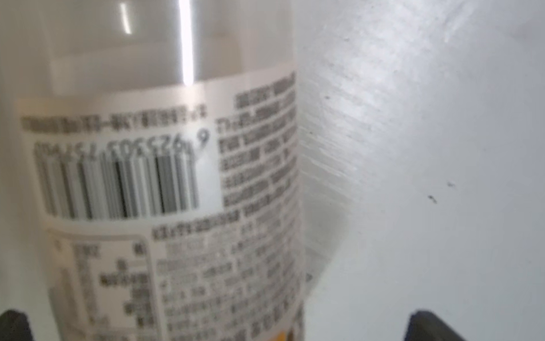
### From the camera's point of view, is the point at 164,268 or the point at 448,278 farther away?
The point at 448,278.

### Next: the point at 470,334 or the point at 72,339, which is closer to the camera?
The point at 72,339.

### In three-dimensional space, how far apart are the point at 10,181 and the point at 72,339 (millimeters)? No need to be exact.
64 mm.

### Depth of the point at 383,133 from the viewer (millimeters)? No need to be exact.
119 mm.

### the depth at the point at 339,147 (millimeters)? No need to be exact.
118 mm.

